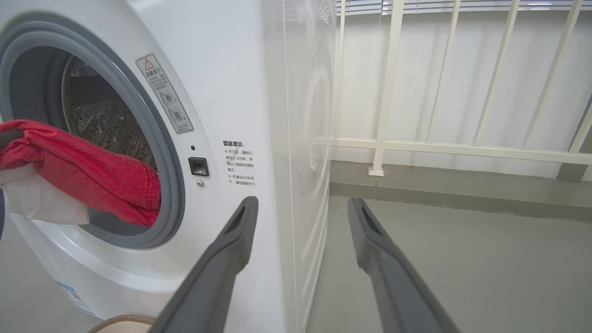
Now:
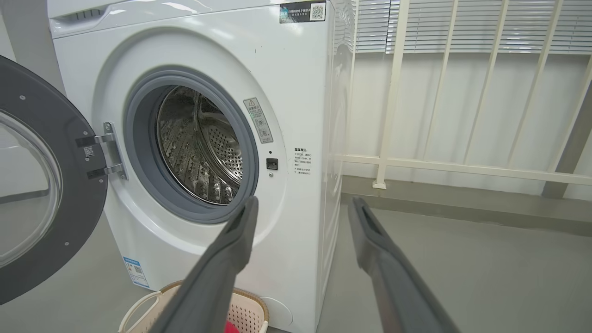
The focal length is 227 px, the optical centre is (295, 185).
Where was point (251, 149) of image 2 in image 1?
[164, 143]
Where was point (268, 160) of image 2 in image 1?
[192, 160]
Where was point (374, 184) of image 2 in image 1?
[371, 171]
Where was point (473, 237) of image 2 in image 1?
[485, 232]
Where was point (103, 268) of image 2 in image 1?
[50, 286]
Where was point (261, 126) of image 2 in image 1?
[171, 104]
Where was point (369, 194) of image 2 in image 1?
[365, 183]
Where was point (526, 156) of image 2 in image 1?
[545, 135]
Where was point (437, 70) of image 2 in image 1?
[444, 34]
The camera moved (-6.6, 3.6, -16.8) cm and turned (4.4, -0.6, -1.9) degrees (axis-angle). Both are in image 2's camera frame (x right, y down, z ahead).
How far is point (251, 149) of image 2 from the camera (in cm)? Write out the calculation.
In image 1: (164, 143)
Lens distortion: small
With the camera's turn undone = (164, 143) rotated by (-4.4, 0.6, 1.9) degrees = (170, 157)
Parallax in x = 170 - 251 = -81 px
Pixels from centre = 170 - 295 = -125 px
Depth = (focal length * move right - pixels from centre * move ahead) / parallax = (227 * (-6.6) - (-125) * (-16.8)) / (-81) = (-1498.2 - 2100) / (-81) = -3598.2 / (-81) = 44.4 cm
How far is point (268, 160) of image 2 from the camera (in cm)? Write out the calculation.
In image 1: (192, 160)
Lens distortion: small
With the camera's turn undone = (192, 160) rotated by (-4.4, 0.6, 1.9) degrees = (196, 174)
Parallax in x = 196 - 268 = -72 px
Pixels from centre = 196 - 295 = -99 px
Depth = (focal length * move right - pixels from centre * move ahead) / parallax = (227 * (-6.6) - (-99) * (-16.8)) / (-72) = (-1498.2 - 1663.2) / (-72) = -3161.4 / (-72) = 43.9 cm
